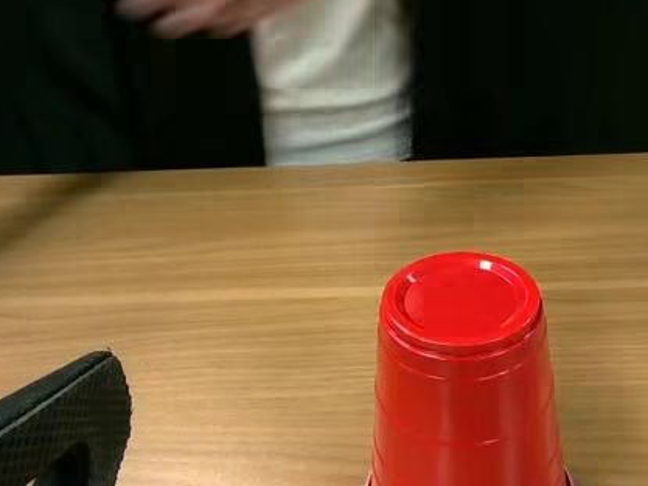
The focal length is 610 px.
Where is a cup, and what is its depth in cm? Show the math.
Position in the image: (466, 457)
Edge pixels: (376, 394), (553, 394)
Span in the image = 553 - 376 = 177 px
Actual span ≈ 7.0 cm
Distance from the camera = focal length · actual span / span in the image = 610 · 7.0 / 177 = 24.1 cm
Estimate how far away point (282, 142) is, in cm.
67.1
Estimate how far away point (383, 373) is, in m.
0.234
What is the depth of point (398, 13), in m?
0.631
